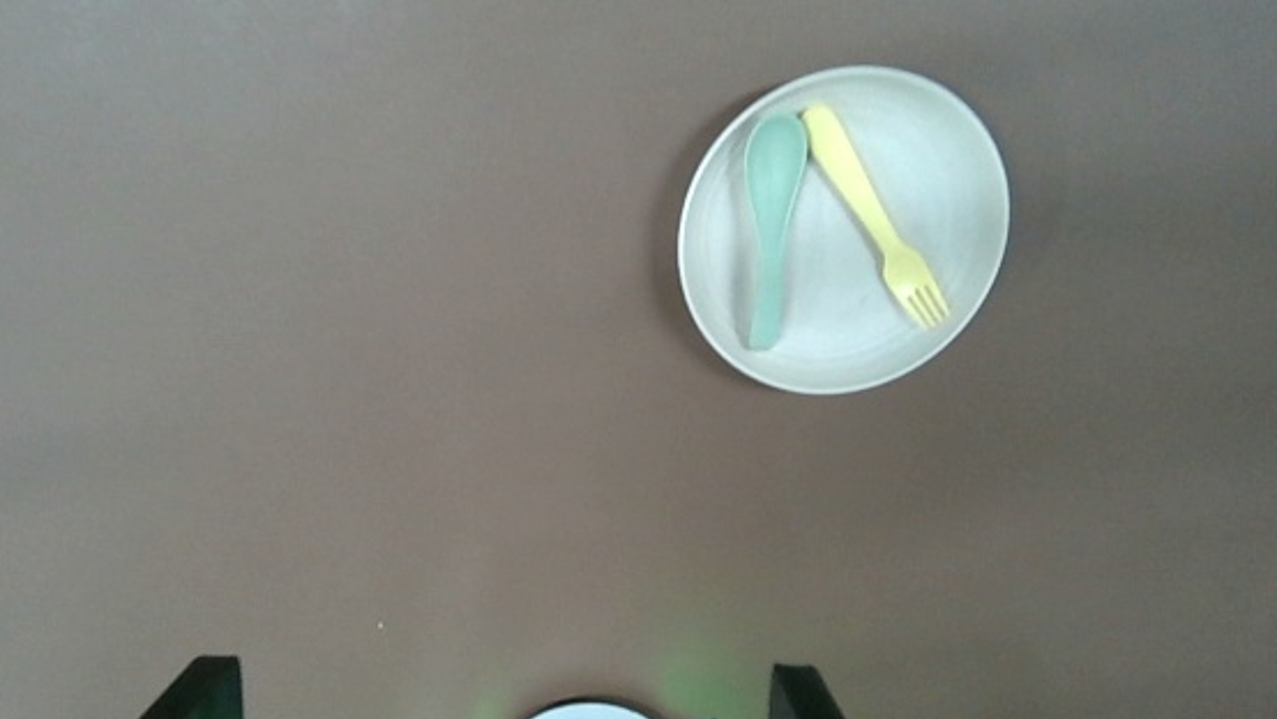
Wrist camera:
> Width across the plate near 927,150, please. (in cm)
19.8cm
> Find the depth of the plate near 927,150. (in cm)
53.3cm
